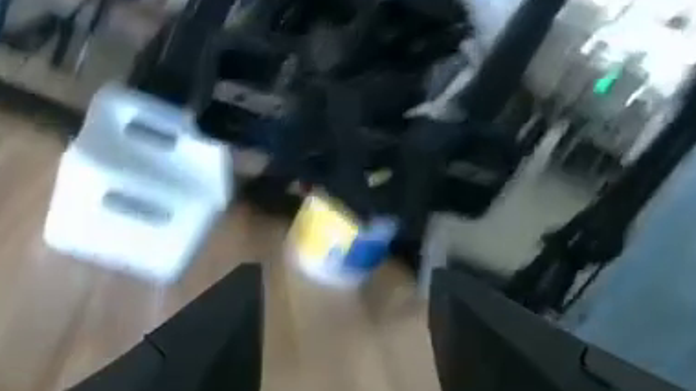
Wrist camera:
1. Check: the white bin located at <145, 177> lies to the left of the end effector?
yes
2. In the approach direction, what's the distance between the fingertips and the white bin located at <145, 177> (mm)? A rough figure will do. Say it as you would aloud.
three hundred sixty millimetres
